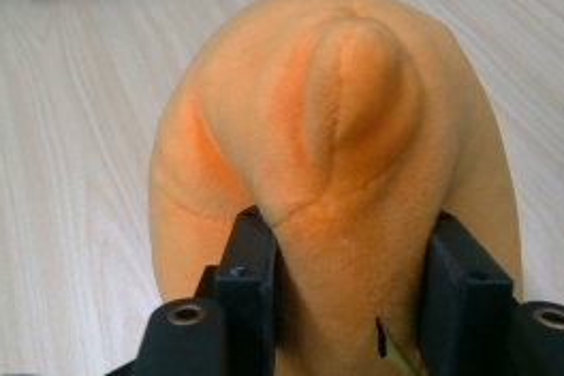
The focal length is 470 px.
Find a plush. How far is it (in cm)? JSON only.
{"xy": [325, 124], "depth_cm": 7.7}
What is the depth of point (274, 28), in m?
0.087
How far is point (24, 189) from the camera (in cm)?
25.6
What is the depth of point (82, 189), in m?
0.252
